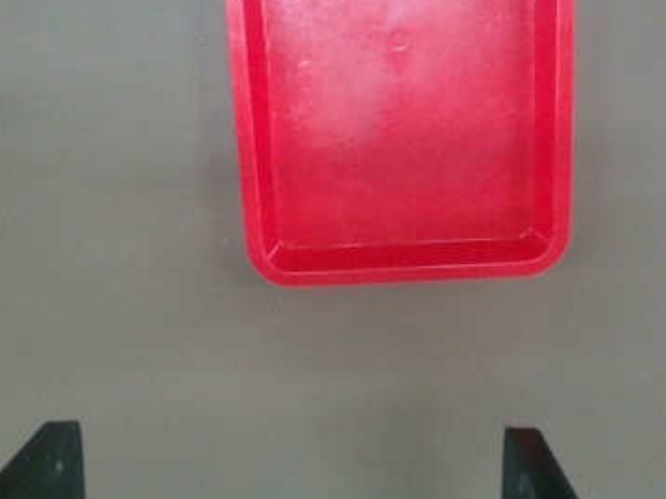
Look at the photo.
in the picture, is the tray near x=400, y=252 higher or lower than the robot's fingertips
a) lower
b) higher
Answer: b
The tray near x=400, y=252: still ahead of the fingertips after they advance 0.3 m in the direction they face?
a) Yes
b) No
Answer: a
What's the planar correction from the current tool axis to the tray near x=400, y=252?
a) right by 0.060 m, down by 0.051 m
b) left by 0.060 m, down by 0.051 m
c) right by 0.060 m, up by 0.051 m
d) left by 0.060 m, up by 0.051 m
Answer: a
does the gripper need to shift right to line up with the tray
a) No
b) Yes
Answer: b
